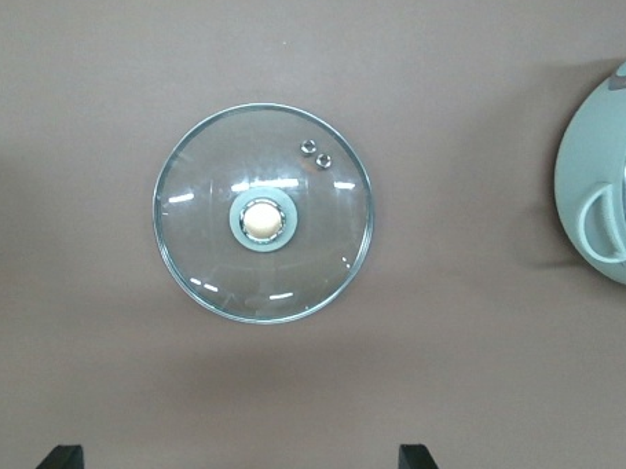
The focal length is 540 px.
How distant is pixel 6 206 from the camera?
0.556 m

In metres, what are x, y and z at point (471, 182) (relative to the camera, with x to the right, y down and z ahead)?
(0.170, -0.056, 0.593)

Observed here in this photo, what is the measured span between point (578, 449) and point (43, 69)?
0.739 meters

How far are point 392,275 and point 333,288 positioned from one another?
6.7 centimetres

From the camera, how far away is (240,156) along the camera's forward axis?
1.870 ft

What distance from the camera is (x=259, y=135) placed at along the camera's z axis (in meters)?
0.569

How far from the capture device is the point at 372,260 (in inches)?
23.43

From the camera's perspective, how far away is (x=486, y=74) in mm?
581

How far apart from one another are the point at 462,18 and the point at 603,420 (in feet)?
1.589

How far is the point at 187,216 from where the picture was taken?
1.879 ft

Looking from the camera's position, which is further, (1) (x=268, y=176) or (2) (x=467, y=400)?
(2) (x=467, y=400)

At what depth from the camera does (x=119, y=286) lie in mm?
575

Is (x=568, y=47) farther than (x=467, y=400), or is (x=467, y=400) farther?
(x=467, y=400)

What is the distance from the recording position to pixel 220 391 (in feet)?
1.963

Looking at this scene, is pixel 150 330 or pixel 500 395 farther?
pixel 500 395

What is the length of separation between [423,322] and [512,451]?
0.639ft

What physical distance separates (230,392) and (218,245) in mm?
171

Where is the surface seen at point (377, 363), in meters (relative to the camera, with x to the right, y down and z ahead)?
(0.073, 0.148, 0.609)

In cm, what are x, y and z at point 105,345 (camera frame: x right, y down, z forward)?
(-23.5, 12.6, 58.2)

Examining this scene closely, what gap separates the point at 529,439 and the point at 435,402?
0.123m

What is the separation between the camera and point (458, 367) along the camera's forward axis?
0.616 metres
